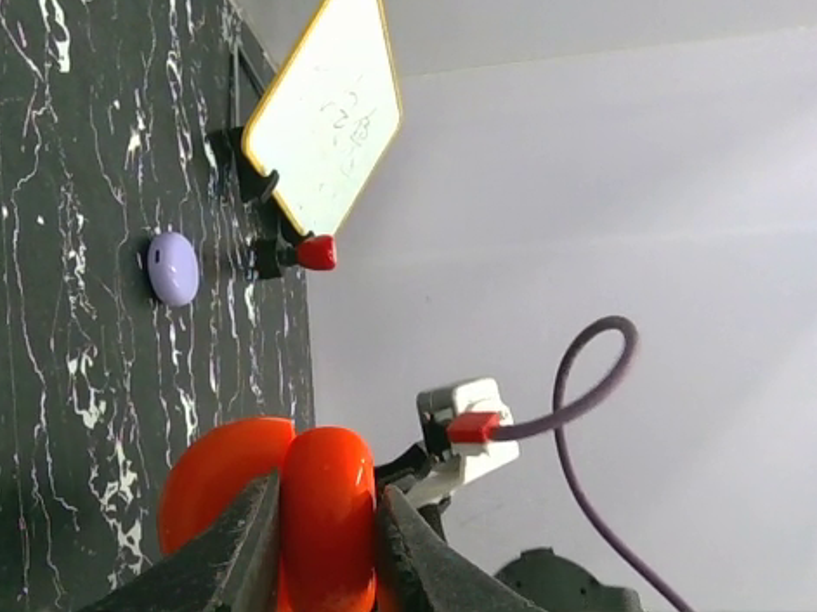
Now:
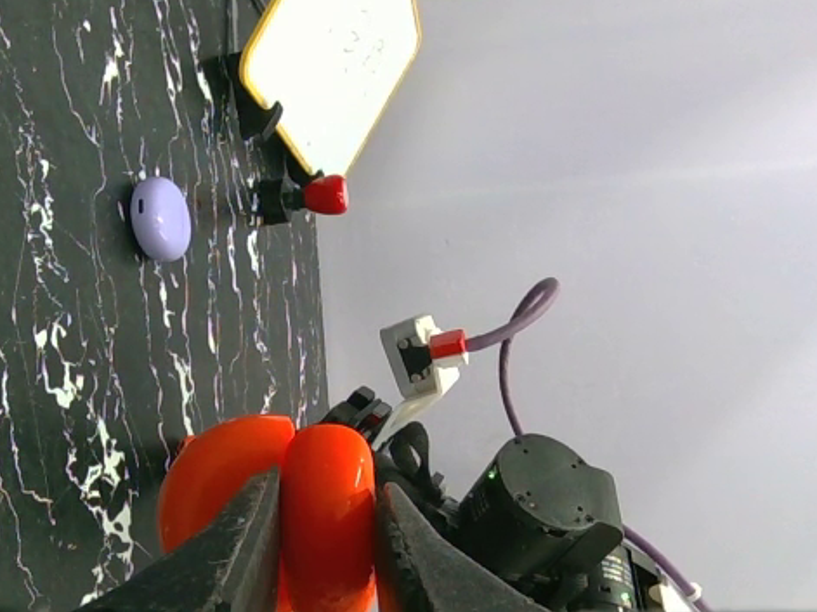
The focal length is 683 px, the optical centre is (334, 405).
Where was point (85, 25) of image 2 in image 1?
[115, 103]
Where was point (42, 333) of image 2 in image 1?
[73, 361]
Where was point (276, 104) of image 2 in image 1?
[273, 172]
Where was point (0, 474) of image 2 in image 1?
[37, 480]
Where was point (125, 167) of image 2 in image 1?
[144, 223]
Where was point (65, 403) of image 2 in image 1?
[90, 423]
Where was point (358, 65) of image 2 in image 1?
[346, 139]
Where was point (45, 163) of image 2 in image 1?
[81, 217]
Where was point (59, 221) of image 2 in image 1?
[90, 266]
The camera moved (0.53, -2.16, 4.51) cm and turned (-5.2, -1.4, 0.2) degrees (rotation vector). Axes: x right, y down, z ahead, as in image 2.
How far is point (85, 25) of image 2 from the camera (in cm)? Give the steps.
Match in image 1: (115, 103)
Lens distortion: small
Without the rotation = (115, 103) rotated by (5.2, 1.4, -0.2) degrees = (122, 29)
Disparity in x = 122 - 85 = 37 px
Pixels from centre = 122 - 334 = -212 px
Depth = (focal length * move right - pixels from centre * move ahead) / disparity = (683 * 0.53 - (-212) * 4.51) / 37 = (361.99 - (-956.12)) / 37 = 1318.11 / 37 = 35.6 cm
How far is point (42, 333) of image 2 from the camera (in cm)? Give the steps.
Match in image 1: (73, 361)
Lens distortion: small
Without the rotation = (73, 361) rotated by (5.2, 1.4, -0.2) degrees = (89, 300)
Disparity in x = 89 - 42 = 47 px
Pixels from centre = 89 - 334 = -245 px
Depth = (focal length * move right - pixels from centre * move ahead) / disparity = (683 * 0.53 - (-245) * 4.51) / 47 = (361.99 - (-1104.95)) / 47 = 1466.94 / 47 = 31.2 cm
